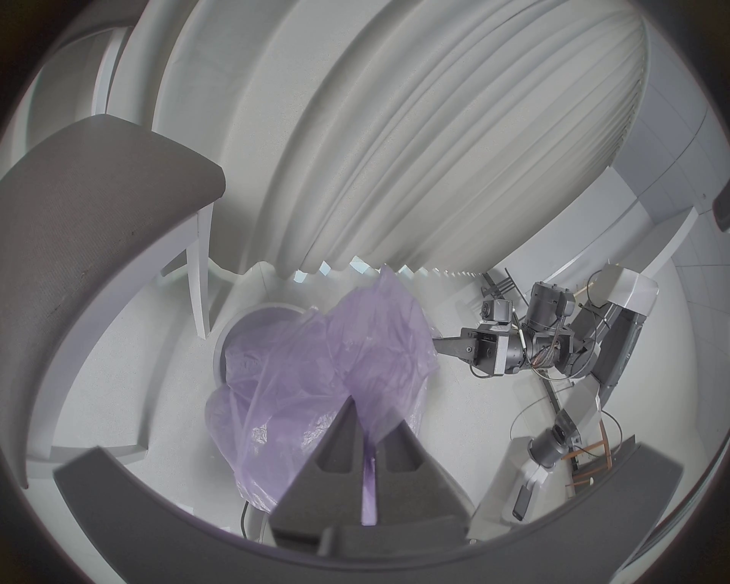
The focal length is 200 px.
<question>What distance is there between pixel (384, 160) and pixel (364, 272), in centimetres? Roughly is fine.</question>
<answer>about 63 centimeters</answer>
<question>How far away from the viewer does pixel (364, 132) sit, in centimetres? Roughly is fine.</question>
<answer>about 35 centimeters</answer>
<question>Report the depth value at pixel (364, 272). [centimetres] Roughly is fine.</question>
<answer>about 104 centimeters</answer>
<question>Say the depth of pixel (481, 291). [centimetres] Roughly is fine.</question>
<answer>about 208 centimeters</answer>
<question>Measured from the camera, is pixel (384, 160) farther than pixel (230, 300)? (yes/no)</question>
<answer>no</answer>
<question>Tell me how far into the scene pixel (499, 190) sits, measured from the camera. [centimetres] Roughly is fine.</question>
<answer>about 77 centimeters</answer>
